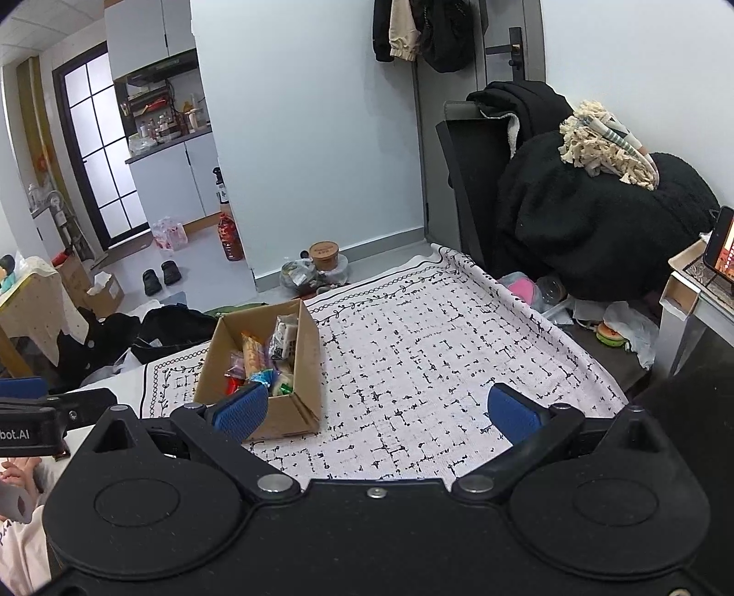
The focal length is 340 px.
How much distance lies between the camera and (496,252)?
0.597 meters

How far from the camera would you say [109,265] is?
7.325 feet

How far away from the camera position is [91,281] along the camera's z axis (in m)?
1.595

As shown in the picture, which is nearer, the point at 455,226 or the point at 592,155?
the point at 592,155

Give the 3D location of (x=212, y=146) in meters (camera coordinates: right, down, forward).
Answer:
(-1.198, -1.125, 2.098)

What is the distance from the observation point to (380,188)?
5.168 ft

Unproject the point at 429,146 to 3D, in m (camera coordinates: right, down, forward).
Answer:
(0.241, -0.716, 1.458)

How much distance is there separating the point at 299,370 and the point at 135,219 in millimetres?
3097

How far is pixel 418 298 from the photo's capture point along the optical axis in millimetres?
633

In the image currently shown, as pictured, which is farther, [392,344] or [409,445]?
[392,344]

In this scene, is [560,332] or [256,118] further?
[256,118]

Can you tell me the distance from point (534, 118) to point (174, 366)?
2.842 feet

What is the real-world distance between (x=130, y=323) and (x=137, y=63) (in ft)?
6.496

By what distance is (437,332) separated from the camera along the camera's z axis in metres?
0.556

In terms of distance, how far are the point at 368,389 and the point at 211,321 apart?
3.284 feet

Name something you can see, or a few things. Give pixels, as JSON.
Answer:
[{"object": "phone", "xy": [720, 250]}]

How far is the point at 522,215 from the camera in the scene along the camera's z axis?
0.519 metres

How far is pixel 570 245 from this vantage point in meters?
0.480
